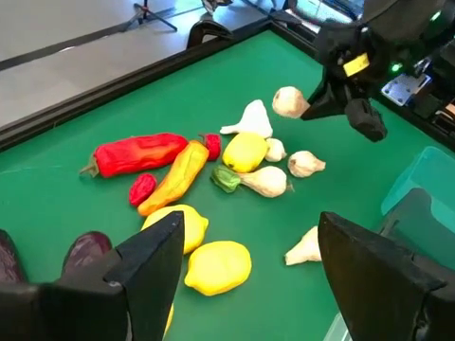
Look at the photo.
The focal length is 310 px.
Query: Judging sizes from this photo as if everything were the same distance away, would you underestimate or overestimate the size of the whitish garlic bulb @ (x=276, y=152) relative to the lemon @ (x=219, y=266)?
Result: underestimate
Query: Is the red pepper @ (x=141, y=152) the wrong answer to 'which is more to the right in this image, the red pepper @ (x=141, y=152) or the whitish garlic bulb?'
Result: yes
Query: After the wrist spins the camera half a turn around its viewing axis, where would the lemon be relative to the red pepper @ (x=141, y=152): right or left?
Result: left
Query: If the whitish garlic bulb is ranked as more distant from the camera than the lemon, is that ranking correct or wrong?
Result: correct
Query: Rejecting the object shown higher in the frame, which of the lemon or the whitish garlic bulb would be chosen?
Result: the lemon
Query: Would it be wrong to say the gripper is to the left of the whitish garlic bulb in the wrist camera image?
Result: no
